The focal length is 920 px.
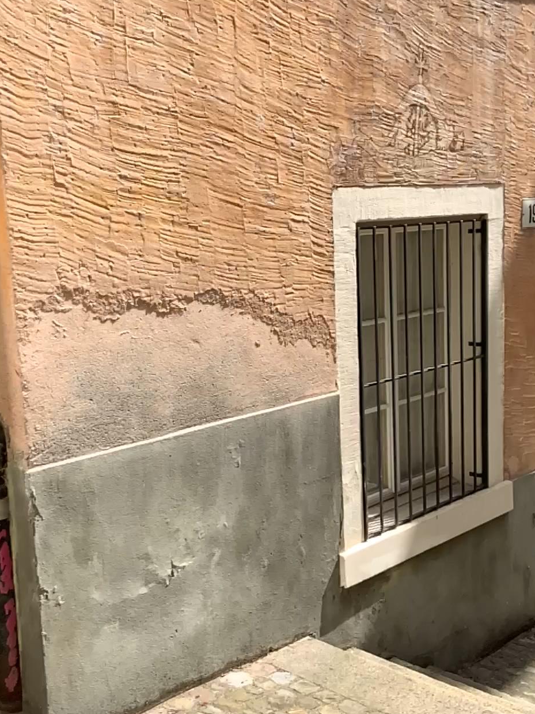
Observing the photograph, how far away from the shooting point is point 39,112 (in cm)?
281

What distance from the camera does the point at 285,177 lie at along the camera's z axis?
3.64 metres

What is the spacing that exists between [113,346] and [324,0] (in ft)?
5.61

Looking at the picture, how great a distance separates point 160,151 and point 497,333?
2422 millimetres

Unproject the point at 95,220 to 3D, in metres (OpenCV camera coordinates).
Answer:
(-0.56, -0.45, 3.00)

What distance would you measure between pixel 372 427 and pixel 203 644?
1.54m

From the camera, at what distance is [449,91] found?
4.43 metres

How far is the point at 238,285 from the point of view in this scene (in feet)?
11.5

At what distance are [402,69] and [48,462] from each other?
7.91 feet

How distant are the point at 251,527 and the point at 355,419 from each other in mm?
769

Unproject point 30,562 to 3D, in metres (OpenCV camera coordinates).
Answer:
(-0.76, 0.66, 2.93)

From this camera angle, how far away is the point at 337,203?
3.88m

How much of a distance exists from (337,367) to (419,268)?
1112 millimetres

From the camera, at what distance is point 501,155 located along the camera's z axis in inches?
190

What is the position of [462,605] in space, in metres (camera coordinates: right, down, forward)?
(1.03, 1.31, 4.86)

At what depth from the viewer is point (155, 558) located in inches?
130

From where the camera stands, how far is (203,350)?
3404mm

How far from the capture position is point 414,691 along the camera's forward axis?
3317mm
